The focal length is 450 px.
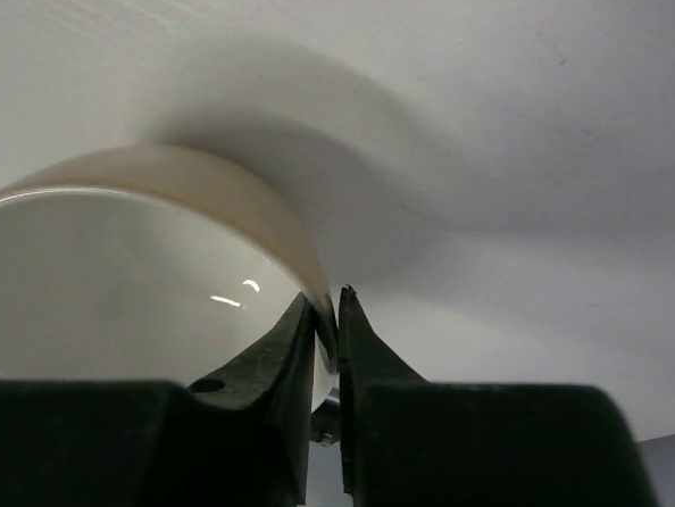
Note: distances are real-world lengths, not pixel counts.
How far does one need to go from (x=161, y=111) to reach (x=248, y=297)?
0.08m

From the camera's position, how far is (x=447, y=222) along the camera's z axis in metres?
0.16

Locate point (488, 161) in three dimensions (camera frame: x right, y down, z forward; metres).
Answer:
(0.046, -0.028, 0.136)

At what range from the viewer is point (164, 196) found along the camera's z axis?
0.11 m

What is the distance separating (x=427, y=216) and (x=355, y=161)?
34 millimetres

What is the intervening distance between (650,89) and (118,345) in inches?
7.65

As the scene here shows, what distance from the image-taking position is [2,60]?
0.14 m

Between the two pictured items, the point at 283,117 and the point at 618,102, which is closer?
the point at 618,102

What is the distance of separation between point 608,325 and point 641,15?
0.13 meters

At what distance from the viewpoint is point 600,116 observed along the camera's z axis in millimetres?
118

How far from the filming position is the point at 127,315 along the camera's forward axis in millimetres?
180

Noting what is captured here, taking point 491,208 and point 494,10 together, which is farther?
point 491,208

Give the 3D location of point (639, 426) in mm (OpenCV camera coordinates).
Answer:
(174, 100, 255)

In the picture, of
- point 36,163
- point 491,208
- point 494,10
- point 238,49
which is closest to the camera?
point 494,10

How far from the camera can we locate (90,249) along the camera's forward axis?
16.5 cm

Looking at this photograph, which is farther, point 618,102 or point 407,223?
point 407,223

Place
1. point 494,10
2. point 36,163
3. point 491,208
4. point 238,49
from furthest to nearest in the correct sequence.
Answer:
point 36,163 → point 491,208 → point 238,49 → point 494,10

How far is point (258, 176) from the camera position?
162 millimetres

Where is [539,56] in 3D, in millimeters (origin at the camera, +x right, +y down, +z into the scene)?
(50, -49, 109)

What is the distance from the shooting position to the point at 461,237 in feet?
0.54

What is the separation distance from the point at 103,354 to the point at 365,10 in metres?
0.15

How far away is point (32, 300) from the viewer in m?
0.15
